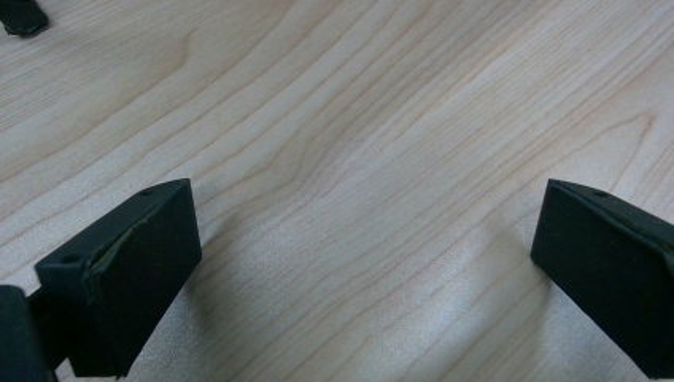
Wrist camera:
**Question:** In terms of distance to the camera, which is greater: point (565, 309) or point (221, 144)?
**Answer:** point (221, 144)

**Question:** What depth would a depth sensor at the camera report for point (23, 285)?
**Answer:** about 10.3 centimetres

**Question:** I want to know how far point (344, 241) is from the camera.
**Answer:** about 10.9 centimetres

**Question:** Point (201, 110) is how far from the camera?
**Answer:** about 12.7 centimetres

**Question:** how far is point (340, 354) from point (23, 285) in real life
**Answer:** about 9.7 centimetres

